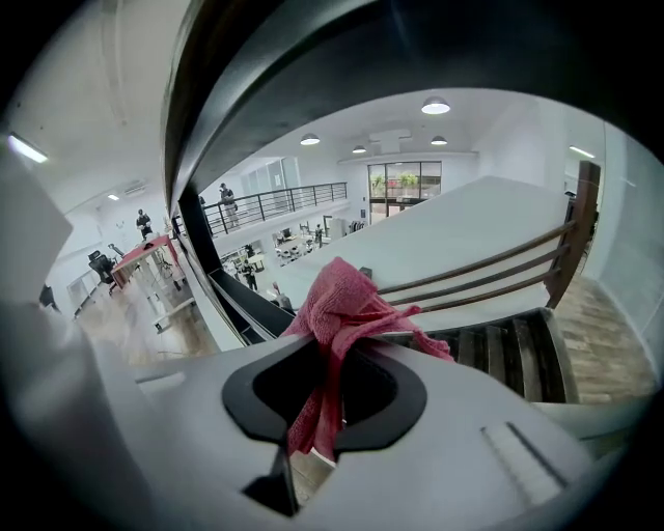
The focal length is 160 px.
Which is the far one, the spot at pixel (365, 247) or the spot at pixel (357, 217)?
the spot at pixel (357, 217)
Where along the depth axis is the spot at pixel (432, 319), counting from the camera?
1.44 metres
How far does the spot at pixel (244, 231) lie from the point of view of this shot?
3.94 metres
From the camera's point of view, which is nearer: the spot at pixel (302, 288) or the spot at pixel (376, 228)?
the spot at pixel (376, 228)
